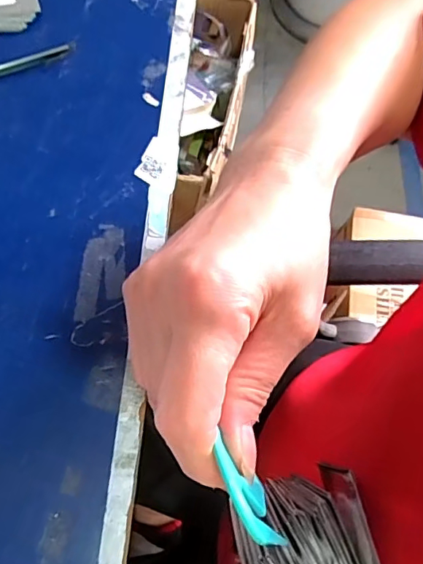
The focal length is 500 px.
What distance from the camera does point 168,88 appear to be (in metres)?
0.50

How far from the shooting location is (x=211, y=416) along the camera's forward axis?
0.15m

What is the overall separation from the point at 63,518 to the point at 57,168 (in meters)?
0.30

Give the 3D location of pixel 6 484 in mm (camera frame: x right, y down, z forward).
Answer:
(-149, 146, 333)

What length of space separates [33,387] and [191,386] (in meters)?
0.25

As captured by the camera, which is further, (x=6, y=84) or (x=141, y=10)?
(x=141, y=10)

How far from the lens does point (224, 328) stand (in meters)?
0.16

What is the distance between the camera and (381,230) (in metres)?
1.13

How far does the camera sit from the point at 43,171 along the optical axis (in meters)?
0.45

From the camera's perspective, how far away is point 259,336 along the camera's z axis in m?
0.18

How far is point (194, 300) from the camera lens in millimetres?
158

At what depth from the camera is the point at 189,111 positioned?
0.70 meters

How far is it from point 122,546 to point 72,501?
4.7 cm

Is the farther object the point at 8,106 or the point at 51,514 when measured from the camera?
the point at 8,106

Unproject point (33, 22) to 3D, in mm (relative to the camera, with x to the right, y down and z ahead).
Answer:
(-181, -259, 505)

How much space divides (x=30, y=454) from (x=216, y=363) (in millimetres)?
249

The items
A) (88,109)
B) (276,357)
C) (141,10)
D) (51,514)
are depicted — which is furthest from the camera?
(141,10)

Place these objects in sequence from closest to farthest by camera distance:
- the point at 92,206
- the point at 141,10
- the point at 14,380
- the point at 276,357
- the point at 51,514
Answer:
the point at 276,357 < the point at 51,514 < the point at 14,380 < the point at 92,206 < the point at 141,10

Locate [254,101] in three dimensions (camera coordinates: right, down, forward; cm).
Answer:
(11.5, -52.6, 155.5)

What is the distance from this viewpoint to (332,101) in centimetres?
24.3

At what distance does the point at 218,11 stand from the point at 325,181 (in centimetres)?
71.0

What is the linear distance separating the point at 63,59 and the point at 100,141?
9.9 cm

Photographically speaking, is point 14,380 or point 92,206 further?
point 92,206
